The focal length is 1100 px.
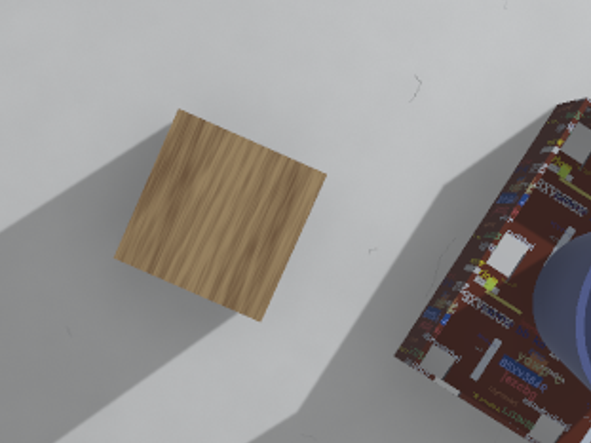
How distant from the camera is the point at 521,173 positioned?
1.519 ft

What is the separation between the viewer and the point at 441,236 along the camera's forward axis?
0.472 metres

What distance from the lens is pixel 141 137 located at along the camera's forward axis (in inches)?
17.89

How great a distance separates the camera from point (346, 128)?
1.528 feet

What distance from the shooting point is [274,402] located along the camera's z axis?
0.464 metres

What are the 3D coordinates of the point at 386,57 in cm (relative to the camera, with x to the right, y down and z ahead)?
(3.7, -6.7, 46.7)

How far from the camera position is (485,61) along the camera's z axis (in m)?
0.473

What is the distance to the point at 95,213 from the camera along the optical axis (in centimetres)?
45.2

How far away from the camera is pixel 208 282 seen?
0.400 meters

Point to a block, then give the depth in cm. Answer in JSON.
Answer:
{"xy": [219, 215], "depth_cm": 40.0}

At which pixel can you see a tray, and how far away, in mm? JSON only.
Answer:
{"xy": [508, 335], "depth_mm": 473}
